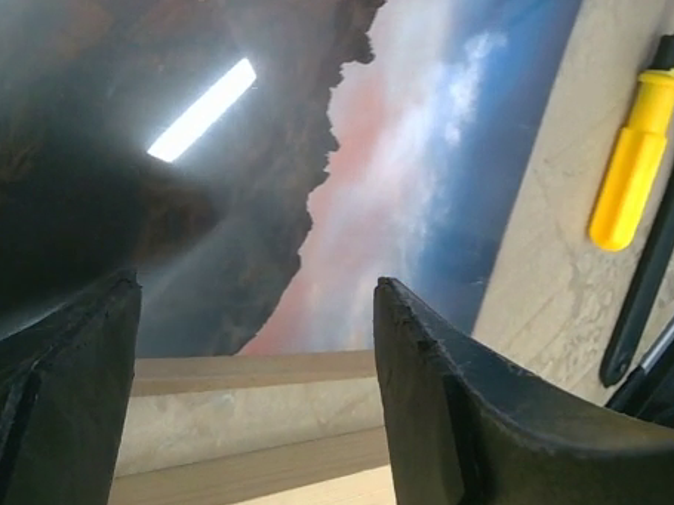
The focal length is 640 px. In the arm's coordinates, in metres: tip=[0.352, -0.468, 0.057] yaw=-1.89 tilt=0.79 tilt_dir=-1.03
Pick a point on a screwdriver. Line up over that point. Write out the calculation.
Screwdriver: at (640, 139)
Spot straight below the gripper: (200, 248)
Error right in the picture ≈ 0.213 m
Error up in the picture ≈ 0.007 m
Picture right, in the arm's axes = (cos(yaw), sin(yaw)) = (cos(-1.89), sin(-1.89)) = (-0.314, -0.949)
Picture up, in the arm's axes = (-sin(yaw), cos(yaw)) = (0.949, -0.314)
Move = error right × picture right + error up × picture up = 0.213 × (-0.314, -0.949) + 0.007 × (0.949, -0.314) = (-0.060, -0.204) m
Target = tip + move = (0.352, -0.468) + (-0.060, -0.204) = (0.292, -0.672) m
Length of the move = √((-0.060)² + (-0.204)²) = 0.213 m
Lined up before moving (within 0.02 m)? 0.213 ≥ 0.02, so no
